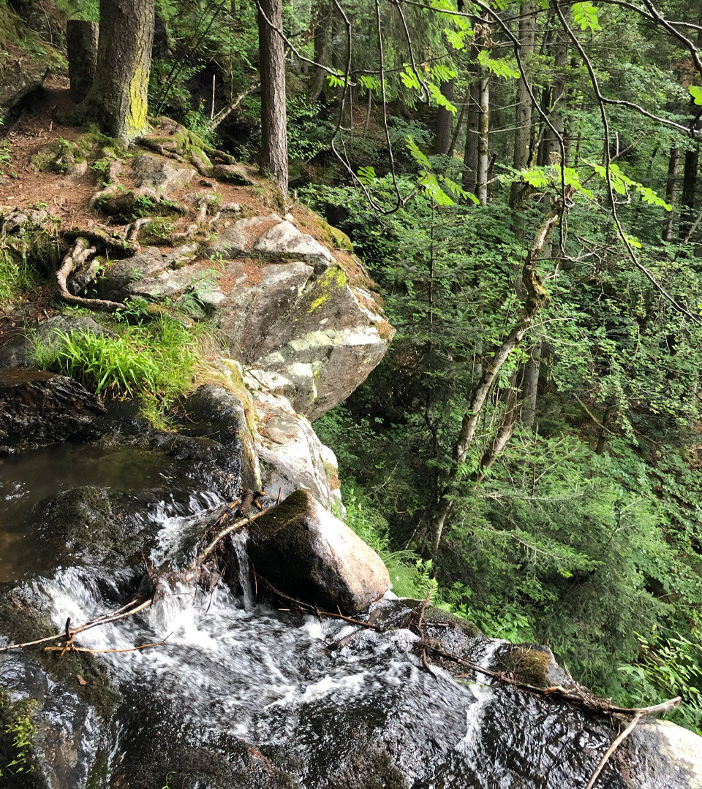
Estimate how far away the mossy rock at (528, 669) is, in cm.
315.0
